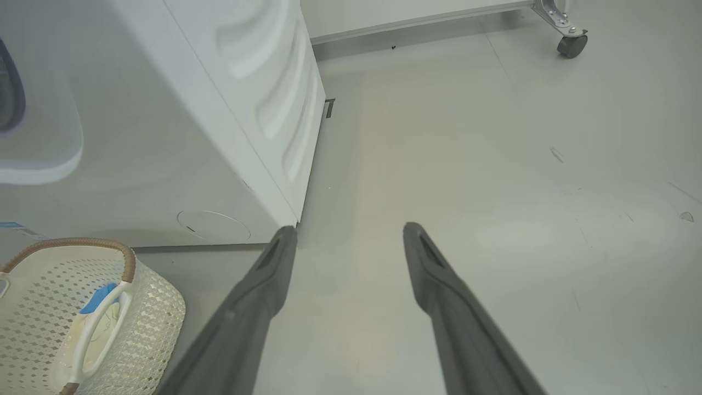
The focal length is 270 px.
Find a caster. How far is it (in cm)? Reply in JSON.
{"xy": [571, 44], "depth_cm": 63.6}
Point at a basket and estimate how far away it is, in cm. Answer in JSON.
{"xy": [69, 266], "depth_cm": 45.0}
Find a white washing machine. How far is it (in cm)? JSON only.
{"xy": [162, 105], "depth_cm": 24.0}
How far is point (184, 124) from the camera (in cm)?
25.8
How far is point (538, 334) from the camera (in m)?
0.338
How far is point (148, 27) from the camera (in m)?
0.207
